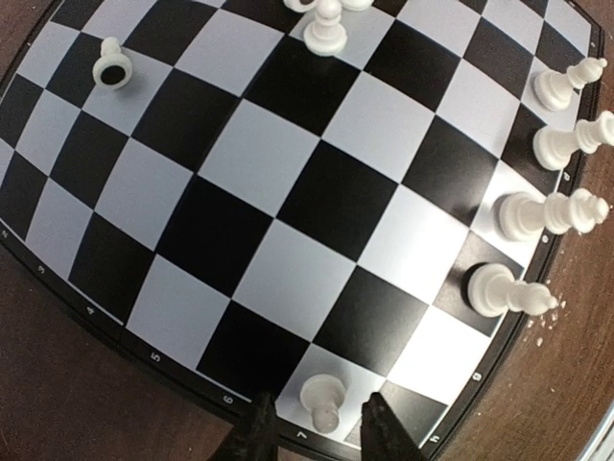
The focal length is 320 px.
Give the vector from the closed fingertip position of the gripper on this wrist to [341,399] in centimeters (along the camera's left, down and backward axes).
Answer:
(-0.8, 0.3, -1.2)

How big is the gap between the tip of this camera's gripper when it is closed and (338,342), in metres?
0.024

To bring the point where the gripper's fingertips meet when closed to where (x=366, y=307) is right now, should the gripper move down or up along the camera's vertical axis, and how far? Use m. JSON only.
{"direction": "up", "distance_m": 0.029}

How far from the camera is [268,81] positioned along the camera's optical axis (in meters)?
0.106

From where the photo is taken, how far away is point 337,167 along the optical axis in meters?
0.108

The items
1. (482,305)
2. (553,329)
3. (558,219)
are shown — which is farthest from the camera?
(553,329)

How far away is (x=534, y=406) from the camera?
131 millimetres

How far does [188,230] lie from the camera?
0.348 ft

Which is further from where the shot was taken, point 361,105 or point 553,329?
point 553,329

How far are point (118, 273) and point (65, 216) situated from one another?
3.5cm

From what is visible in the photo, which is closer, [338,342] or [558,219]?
[558,219]

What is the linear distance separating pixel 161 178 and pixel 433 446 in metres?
0.151

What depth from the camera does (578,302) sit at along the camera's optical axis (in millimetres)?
131

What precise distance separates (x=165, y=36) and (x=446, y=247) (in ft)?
0.452

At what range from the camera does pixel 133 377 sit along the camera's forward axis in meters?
0.122

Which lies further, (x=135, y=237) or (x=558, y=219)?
(x=135, y=237)

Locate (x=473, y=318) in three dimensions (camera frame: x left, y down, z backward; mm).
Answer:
(-60, 30, -111)

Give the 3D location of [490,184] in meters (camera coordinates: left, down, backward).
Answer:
(-0.067, -0.021, -0.110)

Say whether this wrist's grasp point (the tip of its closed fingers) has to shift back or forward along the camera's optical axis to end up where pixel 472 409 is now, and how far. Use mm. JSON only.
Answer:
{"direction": "forward", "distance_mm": 19}

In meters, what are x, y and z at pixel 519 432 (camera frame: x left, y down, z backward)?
(-0.111, 0.105, -0.131)

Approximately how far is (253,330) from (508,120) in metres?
0.129

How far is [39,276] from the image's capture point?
0.340 feet

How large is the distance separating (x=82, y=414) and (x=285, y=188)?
155 mm

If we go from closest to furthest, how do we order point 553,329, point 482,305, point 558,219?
1. point 558,219
2. point 482,305
3. point 553,329

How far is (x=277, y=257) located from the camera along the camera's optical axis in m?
0.107

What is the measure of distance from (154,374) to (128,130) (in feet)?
0.308

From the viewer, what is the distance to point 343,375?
0.358ft
